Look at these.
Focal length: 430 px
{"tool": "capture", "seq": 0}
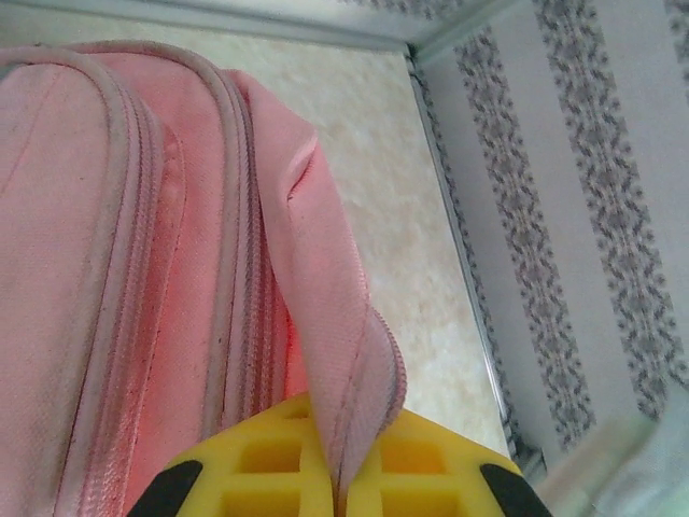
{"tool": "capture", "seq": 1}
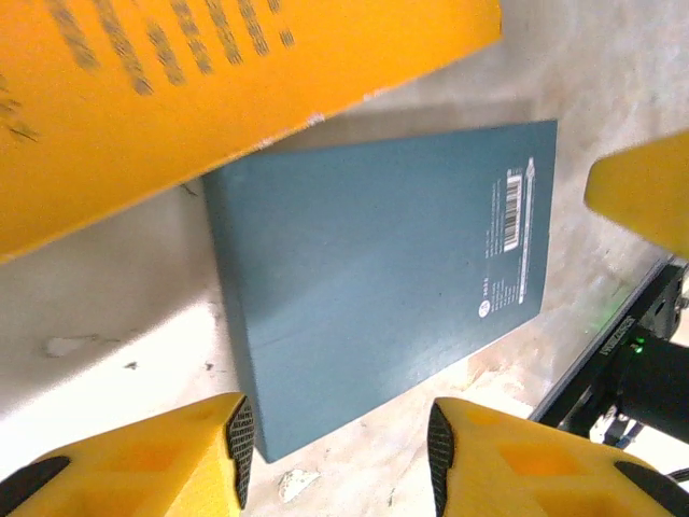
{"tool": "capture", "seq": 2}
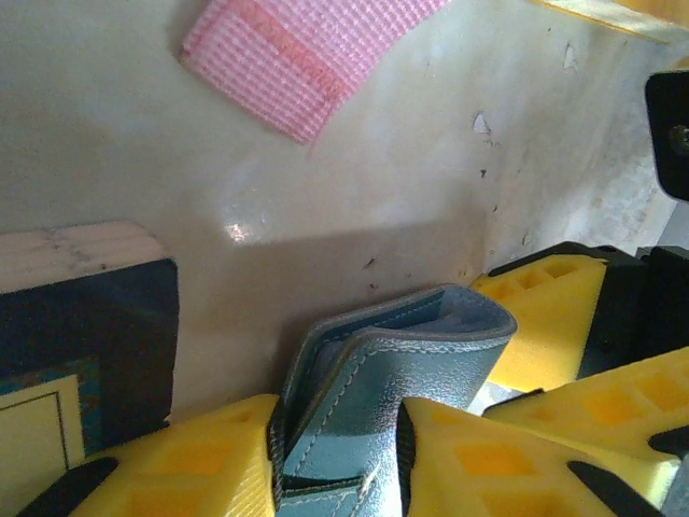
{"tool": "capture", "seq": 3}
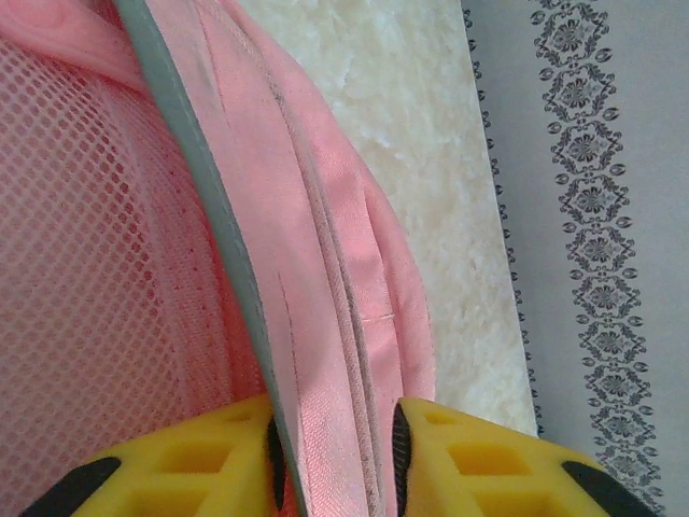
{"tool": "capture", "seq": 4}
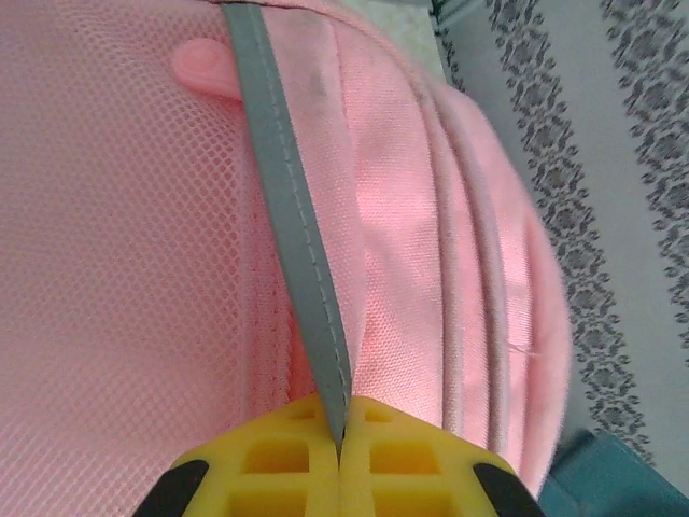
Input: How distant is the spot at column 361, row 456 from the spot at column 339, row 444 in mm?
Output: 5
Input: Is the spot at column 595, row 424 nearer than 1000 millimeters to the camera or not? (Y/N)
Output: Y
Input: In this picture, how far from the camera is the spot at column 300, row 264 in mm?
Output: 85
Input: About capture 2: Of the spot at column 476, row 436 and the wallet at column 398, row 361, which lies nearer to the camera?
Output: spot at column 476, row 436
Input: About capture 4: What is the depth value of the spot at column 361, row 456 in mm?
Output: 65
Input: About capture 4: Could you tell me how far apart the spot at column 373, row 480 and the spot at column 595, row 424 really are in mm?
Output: 725
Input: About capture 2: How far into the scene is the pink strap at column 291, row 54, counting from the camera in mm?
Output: 68
